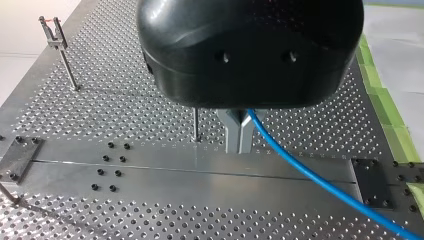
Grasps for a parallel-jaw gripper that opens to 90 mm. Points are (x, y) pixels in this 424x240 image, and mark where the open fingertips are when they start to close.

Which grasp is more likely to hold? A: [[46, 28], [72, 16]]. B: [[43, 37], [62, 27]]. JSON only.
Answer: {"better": "B", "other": "finger_hits_object"}

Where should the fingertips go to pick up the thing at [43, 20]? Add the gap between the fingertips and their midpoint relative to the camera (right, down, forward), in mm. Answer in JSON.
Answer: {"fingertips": [[39, 35], [65, 27]], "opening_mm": 50, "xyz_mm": [-308, -182, 581]}

